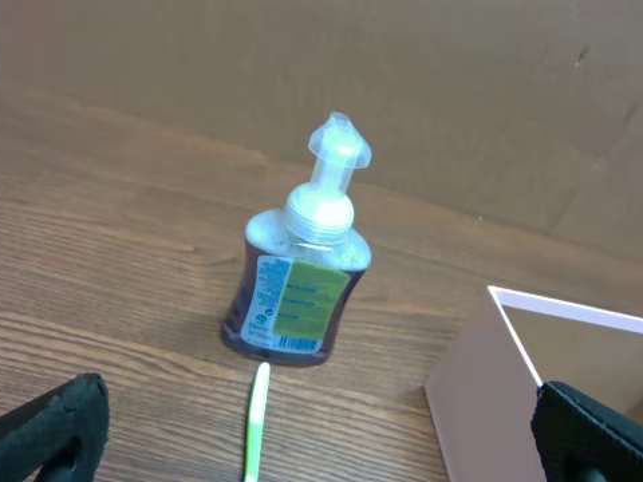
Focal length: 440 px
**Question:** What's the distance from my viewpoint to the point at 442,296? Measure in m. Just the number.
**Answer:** 0.440

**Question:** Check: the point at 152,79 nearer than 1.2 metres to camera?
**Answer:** yes

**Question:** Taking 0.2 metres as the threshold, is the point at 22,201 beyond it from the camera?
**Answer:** yes

